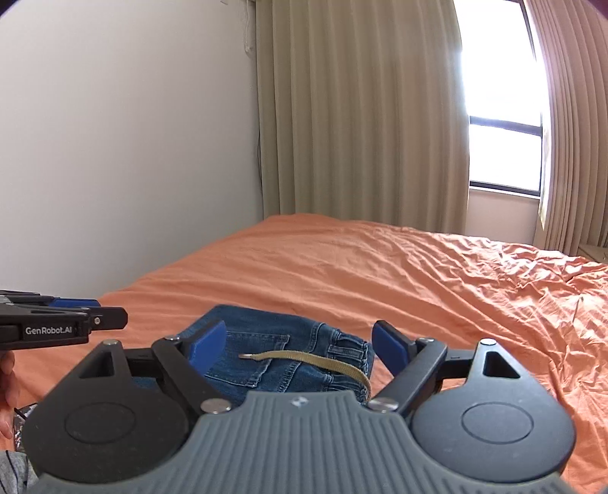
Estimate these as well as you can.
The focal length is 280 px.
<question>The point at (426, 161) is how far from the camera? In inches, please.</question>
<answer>I'd say 54.3 in.</answer>
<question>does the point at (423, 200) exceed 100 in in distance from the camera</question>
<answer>no</answer>
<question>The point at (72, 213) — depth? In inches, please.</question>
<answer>About 31.3 in.</answer>
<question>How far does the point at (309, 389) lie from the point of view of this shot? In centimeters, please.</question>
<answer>33.3 cm from the camera.</answer>
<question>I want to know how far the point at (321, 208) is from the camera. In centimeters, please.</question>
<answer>Approximately 179.8 cm.</answer>
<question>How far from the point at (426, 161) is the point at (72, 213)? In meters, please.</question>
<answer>The distance is about 1.692 m.</answer>
